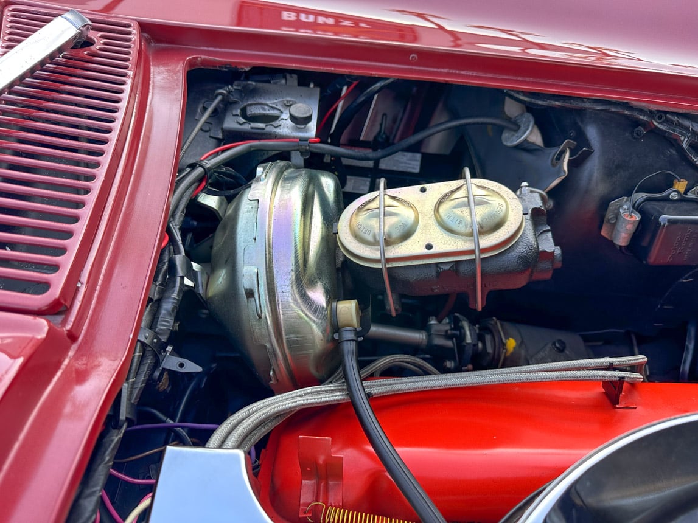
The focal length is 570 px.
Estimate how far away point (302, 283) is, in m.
0.51
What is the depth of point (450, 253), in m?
0.51
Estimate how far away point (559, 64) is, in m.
0.59
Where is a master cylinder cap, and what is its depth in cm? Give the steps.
Position in the image: (431, 223)
Edge pixels: (337, 234), (523, 213)
Size in the image = √((523 − 337)² + (234 − 213)²) = 187 px
Real size ≈ 17.2 cm
Distance = focal length × real size ÷ size in the image = 570 × 17.2 ÷ 187 = 52.4 cm
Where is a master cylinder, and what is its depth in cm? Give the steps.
Position in the image: (449, 240)
Edge pixels: (338, 240), (551, 238)
Size in the image = √((551 − 338)² + (240 − 238)²) = 213 px
Real size ≈ 19.8 cm
Distance = focal length × real size ÷ size in the image = 570 × 19.8 ÷ 213 = 53.0 cm
